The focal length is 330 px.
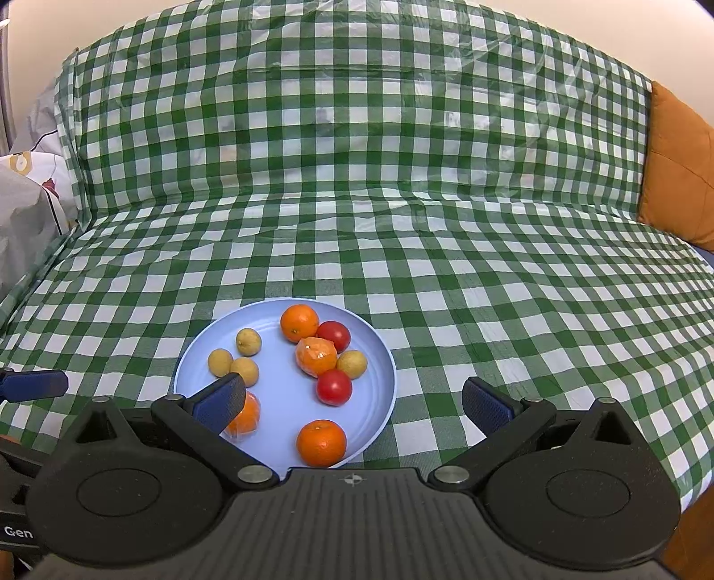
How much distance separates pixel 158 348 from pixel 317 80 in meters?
0.520

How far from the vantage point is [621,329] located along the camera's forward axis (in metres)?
0.368

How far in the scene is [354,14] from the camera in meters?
0.458

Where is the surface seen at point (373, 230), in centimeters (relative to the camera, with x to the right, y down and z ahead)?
(3.1, -10.7, 51.4)

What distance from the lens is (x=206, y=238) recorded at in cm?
49.1

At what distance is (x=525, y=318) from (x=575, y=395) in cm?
12.5

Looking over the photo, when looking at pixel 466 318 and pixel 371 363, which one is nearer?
pixel 371 363

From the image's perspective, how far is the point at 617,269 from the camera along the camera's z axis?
48.2 centimetres

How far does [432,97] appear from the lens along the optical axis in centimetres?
54.2

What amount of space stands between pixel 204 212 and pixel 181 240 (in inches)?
3.39

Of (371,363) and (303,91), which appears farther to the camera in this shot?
(303,91)

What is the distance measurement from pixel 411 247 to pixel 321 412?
0.291m

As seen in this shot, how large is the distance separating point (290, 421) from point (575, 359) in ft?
1.046

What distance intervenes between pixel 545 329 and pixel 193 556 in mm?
419

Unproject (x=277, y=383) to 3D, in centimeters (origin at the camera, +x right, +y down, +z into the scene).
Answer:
(-7.2, 8.0, 30.3)

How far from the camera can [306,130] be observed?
56.2 centimetres

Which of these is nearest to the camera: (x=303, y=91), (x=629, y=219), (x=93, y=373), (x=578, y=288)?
(x=93, y=373)

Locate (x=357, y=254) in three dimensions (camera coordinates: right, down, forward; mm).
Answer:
(6, -62, 464)

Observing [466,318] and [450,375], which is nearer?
[450,375]

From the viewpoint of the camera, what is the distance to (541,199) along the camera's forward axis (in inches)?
25.53

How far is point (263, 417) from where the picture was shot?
27.3 centimetres

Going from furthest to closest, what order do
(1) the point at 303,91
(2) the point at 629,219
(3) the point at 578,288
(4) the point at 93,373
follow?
1. (2) the point at 629,219
2. (1) the point at 303,91
3. (3) the point at 578,288
4. (4) the point at 93,373

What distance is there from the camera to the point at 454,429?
268 millimetres
